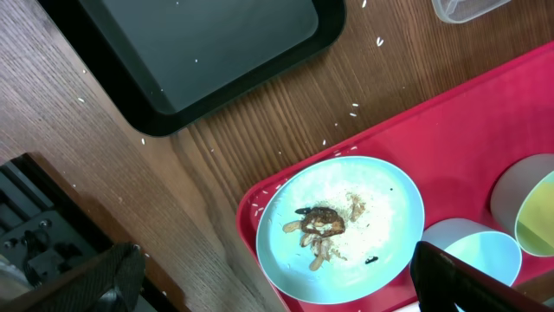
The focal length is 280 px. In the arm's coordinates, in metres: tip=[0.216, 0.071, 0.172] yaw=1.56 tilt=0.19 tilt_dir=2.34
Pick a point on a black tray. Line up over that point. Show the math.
Black tray: pixel (158, 112)
Where the gripper would land: (251, 130)
Gap right in the image ≈ -0.082 m
Gap up in the image ≈ 0.019 m
Image right, in the arm's axes = (cos(yaw), sin(yaw)) = (cos(1.56), sin(1.56)) = (0.011, 1.000)
Image up, in the arm's axes = (-sin(yaw), cos(yaw)) = (-1.000, 0.011)
Move = gap right × image right + gap up × image up = -0.082 × (0.011, 1.000) + 0.019 × (-1.000, 0.011) = (-0.020, -0.082) m
Target = tip + move = (0.216, 0.071) + (-0.020, -0.082) = (0.196, -0.011) m
Length of the move = √((-0.020)² + (-0.082)²) = 0.084 m
Lined up to begin with (within 0.02 m)? 0.084 ≥ 0.02, so no
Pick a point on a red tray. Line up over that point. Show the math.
Red tray: pixel (454, 139)
Where the gripper would land: (251, 130)
Gap right in the image ≈ 0.219 m
Gap up in the image ≈ -0.016 m
Image right, in the arm's axes = (cos(yaw), sin(yaw)) = (cos(1.56), sin(1.56)) = (0.011, 1.000)
Image up, in the arm's axes = (-sin(yaw), cos(yaw)) = (-1.000, 0.011)
Move = gap right × image right + gap up × image up = 0.219 × (0.011, 1.000) + (-0.016) × (-1.000, 0.011) = (0.018, 0.219) m
Target = tip + move = (0.216, 0.071) + (0.018, 0.219) = (0.234, 0.290) m
Length of the move = √(0.018² + 0.219²) = 0.220 m
Lined up to begin with (within 0.02 m)? 0.220 ≥ 0.02, so no
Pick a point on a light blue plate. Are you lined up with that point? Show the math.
Light blue plate: pixel (335, 285)
Where the gripper would land: (251, 130)
Gap right in the image ≈ 0.095 m
Gap up in the image ≈ -0.190 m
Image right, in the arm's axes = (cos(yaw), sin(yaw)) = (cos(1.56), sin(1.56)) = (0.011, 1.000)
Image up, in the arm's axes = (-sin(yaw), cos(yaw)) = (-1.000, 0.011)
Move = gap right × image right + gap up × image up = 0.095 × (0.011, 1.000) + (-0.190) × (-1.000, 0.011) = (0.191, 0.093) m
Target = tip + move = (0.216, 0.071) + (0.191, 0.093) = (0.407, 0.164) m
Length of the move = √(0.191² + 0.093²) = 0.212 m
Lined up (within 0.02 m)? 0.212 ≥ 0.02, so no
